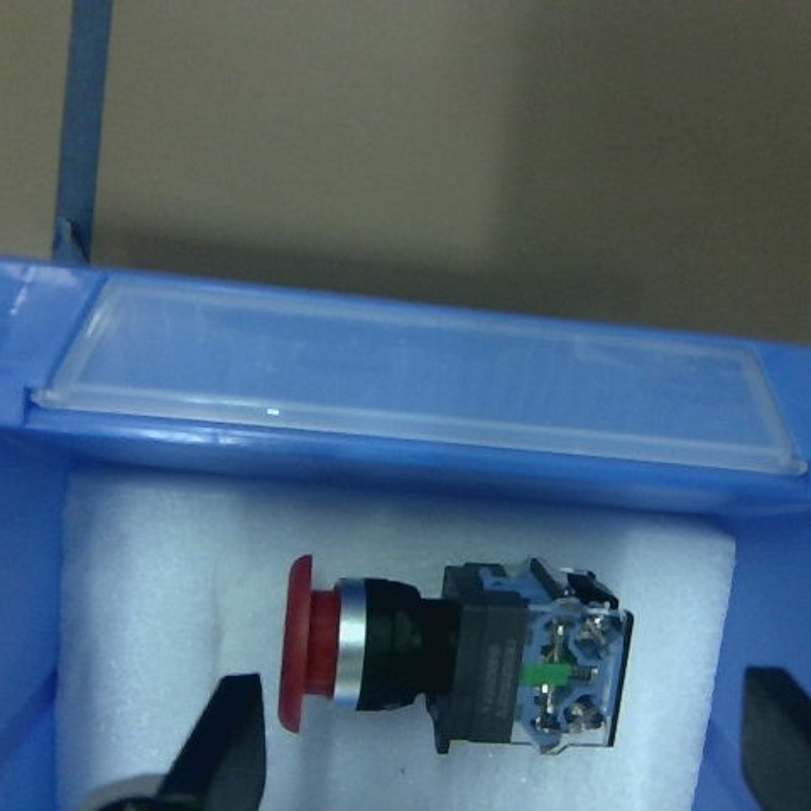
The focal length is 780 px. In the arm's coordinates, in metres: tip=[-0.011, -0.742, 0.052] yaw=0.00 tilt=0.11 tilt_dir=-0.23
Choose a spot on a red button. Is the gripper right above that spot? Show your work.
Red button: pixel (455, 651)
Spot straight below the gripper: (482, 650)
Error right in the picture ~ -0.006 m
Error up in the picture ~ -0.001 m
Picture right, in the arm's axes = (cos(yaw), sin(yaw)) = (cos(0.00), sin(0.00)) = (1.000, 0.000)
Picture up, in the arm's axes = (-sin(yaw), cos(yaw)) = (0.000, 1.000)
Move = error right * picture right + error up * picture up = -0.006 * (1.000, 0.000) + (-0.001) * (0.000, 1.000) = (-0.006, -0.001) m
Goal = tip + move = (-0.011, -0.742) + (-0.006, -0.001) = (-0.017, -0.743) m
Distance to move = sqrt((-0.006)**2 + (-0.001)**2) = 0.006 m
Lined up (within 0.02 m)? 0.006 < 0.02, so yes
